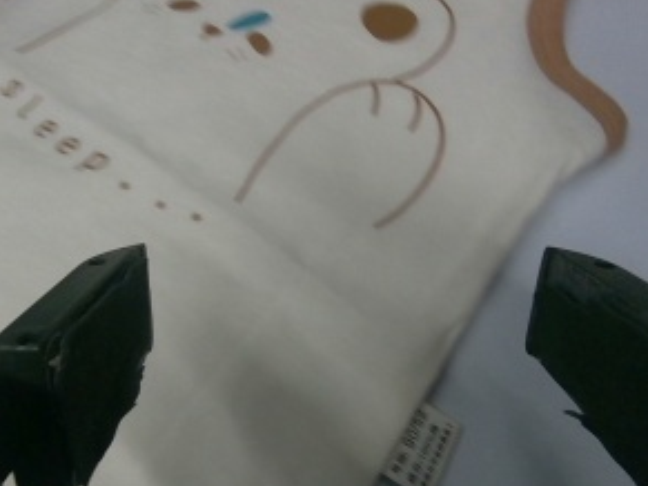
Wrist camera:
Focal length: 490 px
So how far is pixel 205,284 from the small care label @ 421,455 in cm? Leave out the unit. 7.0
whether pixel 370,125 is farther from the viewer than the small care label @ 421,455 yes
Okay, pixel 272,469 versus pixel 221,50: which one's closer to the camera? pixel 272,469
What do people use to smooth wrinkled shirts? An iron
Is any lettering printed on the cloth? Yes, there is lettering printed on the cloth.
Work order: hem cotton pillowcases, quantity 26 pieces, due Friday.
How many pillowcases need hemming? The work order calls for 26 pieces.
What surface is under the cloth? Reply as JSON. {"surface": "plain pale bluish-grey surface"}
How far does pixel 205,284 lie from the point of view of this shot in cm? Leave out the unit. 13.4
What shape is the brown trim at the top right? Wavy, curved strip
